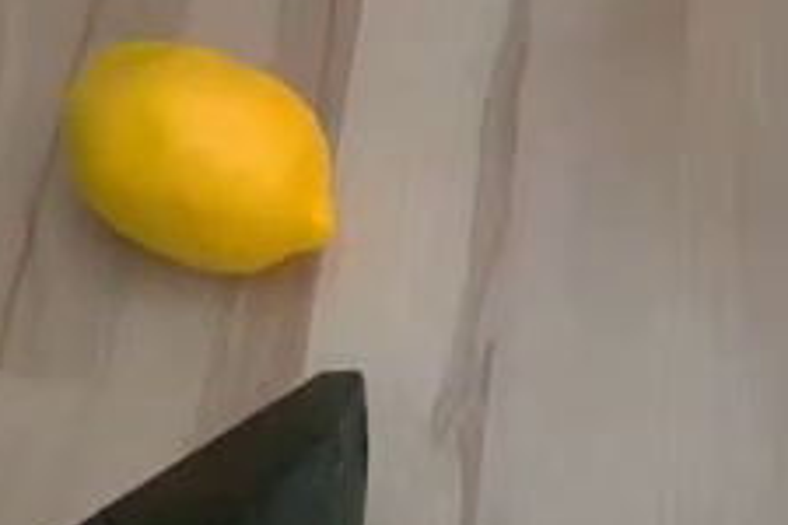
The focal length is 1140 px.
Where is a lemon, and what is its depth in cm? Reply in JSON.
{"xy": [197, 138], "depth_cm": 25.3}
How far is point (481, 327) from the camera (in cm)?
29.6
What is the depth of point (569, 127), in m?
0.317
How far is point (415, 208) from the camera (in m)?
0.303
